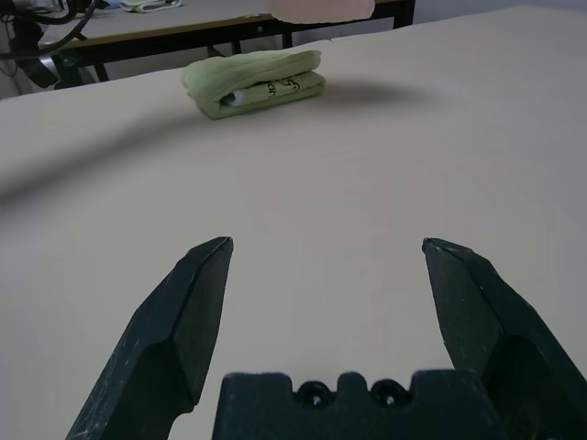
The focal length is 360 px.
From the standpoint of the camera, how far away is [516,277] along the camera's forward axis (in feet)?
0.763

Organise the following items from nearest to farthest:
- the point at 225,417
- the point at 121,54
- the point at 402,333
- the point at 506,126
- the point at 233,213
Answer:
the point at 225,417
the point at 402,333
the point at 233,213
the point at 506,126
the point at 121,54

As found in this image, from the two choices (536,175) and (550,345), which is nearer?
(550,345)

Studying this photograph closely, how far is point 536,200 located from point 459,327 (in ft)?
0.861

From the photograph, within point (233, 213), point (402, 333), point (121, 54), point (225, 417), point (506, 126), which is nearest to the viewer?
point (225, 417)

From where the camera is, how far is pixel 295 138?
15.96 inches

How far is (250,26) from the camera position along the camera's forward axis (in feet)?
5.373

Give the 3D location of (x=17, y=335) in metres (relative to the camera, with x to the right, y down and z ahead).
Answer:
(-0.160, 0.068, 0.209)

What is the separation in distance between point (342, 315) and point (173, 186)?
0.677 feet

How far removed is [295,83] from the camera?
491mm

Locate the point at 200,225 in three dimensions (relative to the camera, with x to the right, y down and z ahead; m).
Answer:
(-0.071, 0.004, 0.285)

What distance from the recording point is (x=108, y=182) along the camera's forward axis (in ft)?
1.140

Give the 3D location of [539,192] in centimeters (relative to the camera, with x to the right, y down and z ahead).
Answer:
(21.4, -2.4, 30.8)

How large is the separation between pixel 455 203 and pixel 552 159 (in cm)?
14.4

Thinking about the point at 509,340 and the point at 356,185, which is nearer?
the point at 509,340

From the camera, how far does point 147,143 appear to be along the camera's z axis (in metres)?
0.414

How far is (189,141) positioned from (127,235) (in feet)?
0.541

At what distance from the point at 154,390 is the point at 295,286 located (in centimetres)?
15.5

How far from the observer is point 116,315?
0.219 metres

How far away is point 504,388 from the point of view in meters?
0.081

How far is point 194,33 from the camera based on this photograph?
5.150 feet

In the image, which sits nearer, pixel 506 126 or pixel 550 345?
pixel 550 345

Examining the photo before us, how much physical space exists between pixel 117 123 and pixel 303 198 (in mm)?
303
